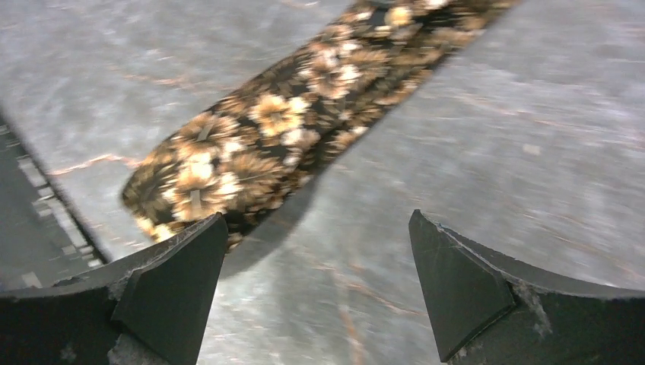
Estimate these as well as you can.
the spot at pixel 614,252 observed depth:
16.7 cm
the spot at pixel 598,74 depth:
18.8 cm
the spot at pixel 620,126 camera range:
18.0 cm
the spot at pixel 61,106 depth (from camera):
23.6 cm
